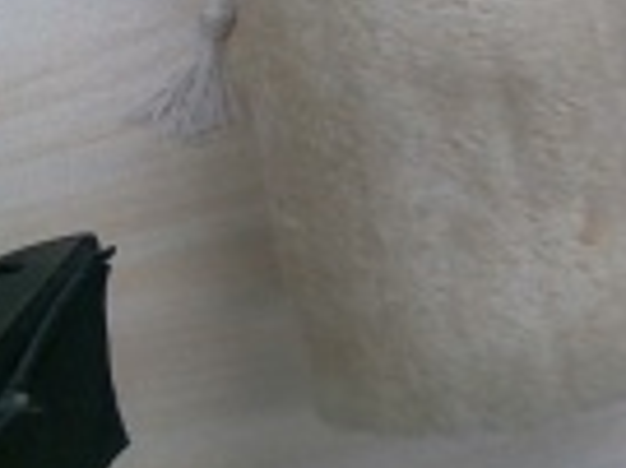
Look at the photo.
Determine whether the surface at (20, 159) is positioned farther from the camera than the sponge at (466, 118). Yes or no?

yes

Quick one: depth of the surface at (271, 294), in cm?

The surface at (271, 294) sits about 18.1 cm away.

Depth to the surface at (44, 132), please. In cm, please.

17.0 cm or so.

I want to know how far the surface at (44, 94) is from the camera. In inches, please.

That's 6.6 in.

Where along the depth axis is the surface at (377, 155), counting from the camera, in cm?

It's roughly 12.0 cm from the lens.

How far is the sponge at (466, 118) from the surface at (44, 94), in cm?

Estimated: 8.1 cm.

